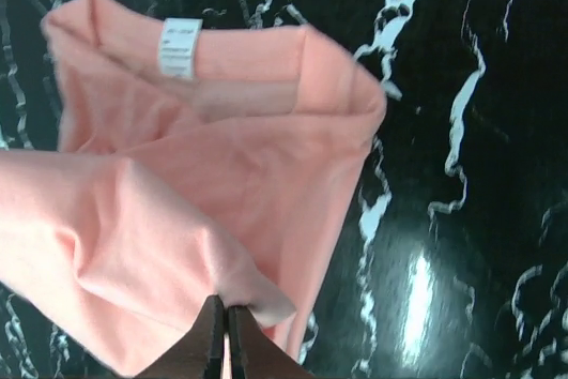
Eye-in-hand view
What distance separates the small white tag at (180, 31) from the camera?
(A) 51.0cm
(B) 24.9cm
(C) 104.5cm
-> B
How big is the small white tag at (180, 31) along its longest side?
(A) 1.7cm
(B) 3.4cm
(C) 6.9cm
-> B
